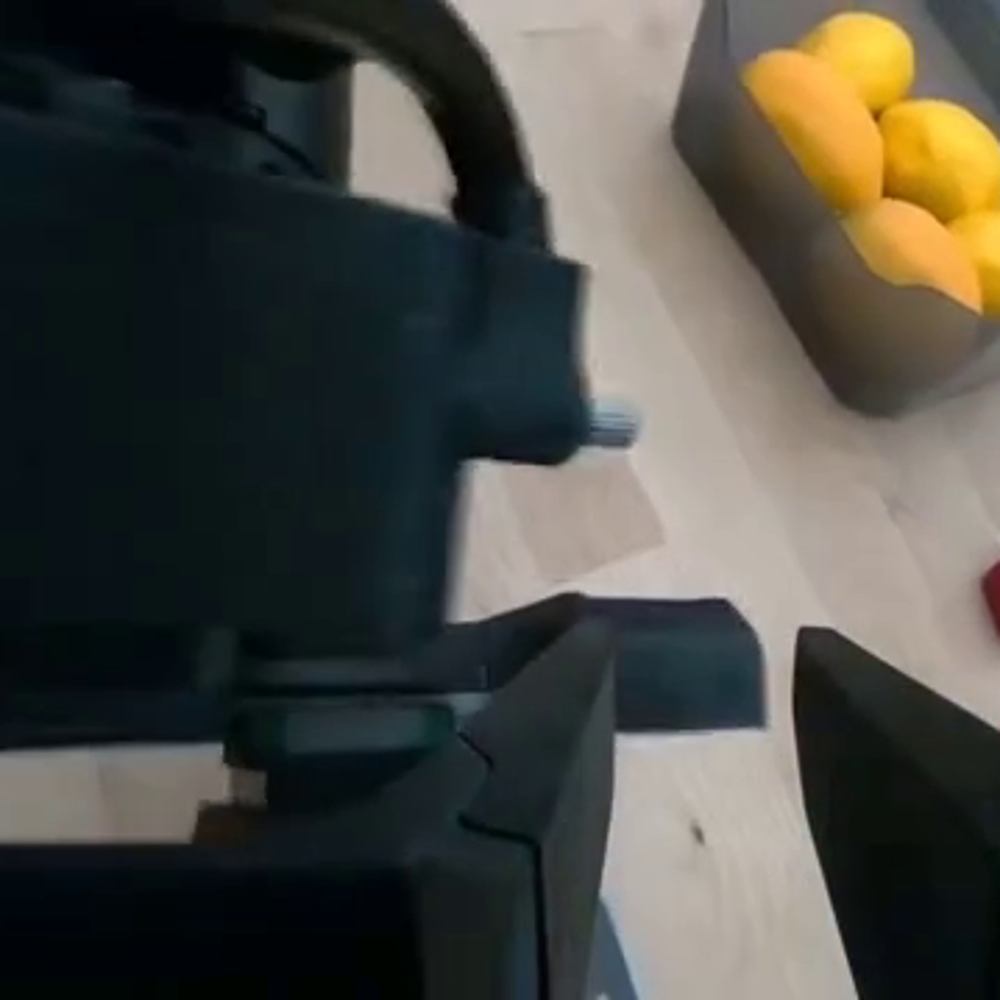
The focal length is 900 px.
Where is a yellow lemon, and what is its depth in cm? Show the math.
Pixel: (948, 168)
Edge pixels: (942, 100), (953, 217)
Size in pixels = √((953 − 942)² + (217 − 100)²) = 118 px
True size ≈ 5.3 cm
Distance = focal length × true size ÷ size in pixels = 900 × 5.3 ÷ 118 = 40.4 cm
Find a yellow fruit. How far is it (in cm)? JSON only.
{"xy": [806, 98], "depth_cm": 36.2}
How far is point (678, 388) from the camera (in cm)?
35.8
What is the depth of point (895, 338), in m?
0.34
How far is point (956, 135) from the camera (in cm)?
38.8
